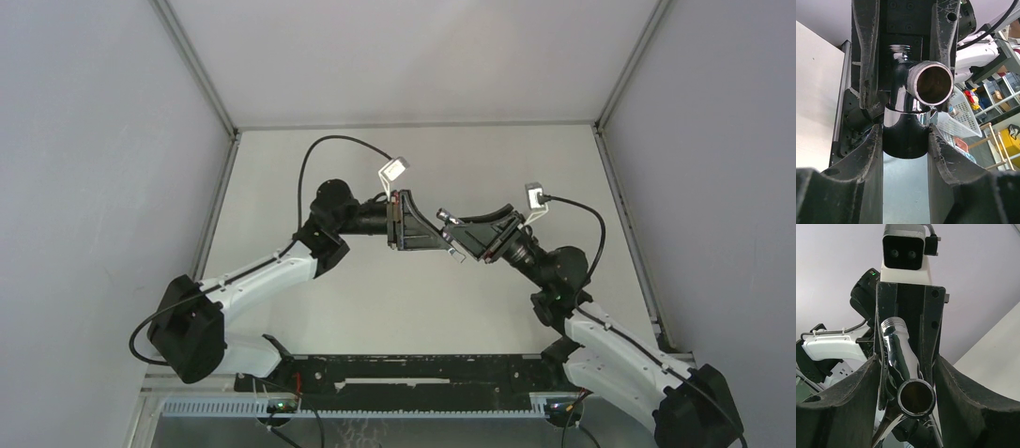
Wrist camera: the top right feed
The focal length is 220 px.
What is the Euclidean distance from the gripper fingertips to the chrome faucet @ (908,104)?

My estimate: 35 mm.

